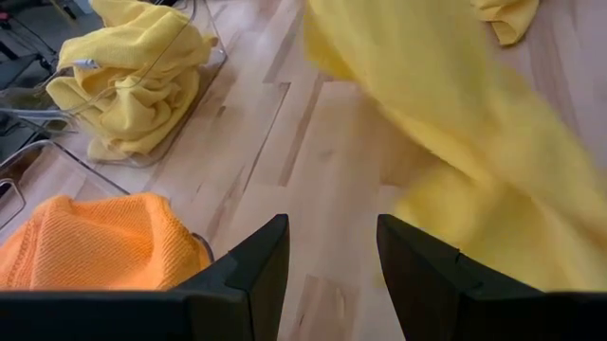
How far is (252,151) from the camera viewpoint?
0.345 metres

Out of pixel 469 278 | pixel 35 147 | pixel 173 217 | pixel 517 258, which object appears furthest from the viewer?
pixel 35 147

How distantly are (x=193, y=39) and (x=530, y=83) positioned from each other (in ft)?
1.274

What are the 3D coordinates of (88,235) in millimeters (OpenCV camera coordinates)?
(-132, 37, 185)

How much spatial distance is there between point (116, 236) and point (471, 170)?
25.5cm

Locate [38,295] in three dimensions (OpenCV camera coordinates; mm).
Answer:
(-31, 14, 35)

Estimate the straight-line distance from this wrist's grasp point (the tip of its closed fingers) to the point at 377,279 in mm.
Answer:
145

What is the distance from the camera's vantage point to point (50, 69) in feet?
8.774

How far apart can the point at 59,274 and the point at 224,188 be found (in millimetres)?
164

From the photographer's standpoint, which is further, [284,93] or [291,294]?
[284,93]

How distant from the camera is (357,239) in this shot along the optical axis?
0.256 metres

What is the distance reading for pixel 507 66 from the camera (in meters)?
0.322

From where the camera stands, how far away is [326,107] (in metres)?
0.356

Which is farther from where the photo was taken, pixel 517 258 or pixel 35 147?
pixel 35 147

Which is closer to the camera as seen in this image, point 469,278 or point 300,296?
point 469,278

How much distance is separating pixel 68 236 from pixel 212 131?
221 mm

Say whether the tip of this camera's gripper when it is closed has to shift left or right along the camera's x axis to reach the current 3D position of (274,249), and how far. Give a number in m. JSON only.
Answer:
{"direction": "left", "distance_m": 0.018}

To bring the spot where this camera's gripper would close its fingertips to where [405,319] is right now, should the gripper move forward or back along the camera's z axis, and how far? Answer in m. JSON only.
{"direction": "back", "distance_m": 0.025}

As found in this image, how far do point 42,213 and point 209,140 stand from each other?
0.631 ft

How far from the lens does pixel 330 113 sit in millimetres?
348

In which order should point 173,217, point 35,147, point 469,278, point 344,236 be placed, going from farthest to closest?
point 35,147 → point 344,236 → point 173,217 → point 469,278

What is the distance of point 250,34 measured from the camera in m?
0.498

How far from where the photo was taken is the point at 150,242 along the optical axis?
0.198 meters

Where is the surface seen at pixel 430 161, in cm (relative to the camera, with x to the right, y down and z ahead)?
(11.3, -1.1, 28.0)

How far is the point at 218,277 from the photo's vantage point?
63 millimetres

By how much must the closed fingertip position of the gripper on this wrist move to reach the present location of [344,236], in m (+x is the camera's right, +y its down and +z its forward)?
(0.023, 0.034, 0.151)

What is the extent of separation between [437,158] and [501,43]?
0.571ft
